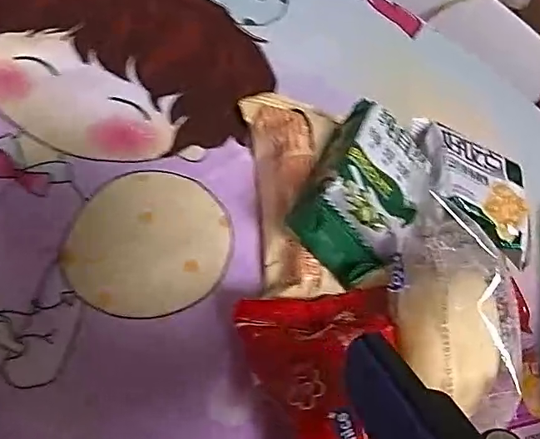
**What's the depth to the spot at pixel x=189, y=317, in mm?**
184 millimeters.

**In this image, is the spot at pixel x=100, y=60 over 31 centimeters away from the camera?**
No.

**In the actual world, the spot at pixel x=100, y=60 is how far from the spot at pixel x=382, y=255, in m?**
0.147 meters.

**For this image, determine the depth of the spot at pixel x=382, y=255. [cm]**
18.1 centimeters.

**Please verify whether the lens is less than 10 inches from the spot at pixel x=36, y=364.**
Yes.

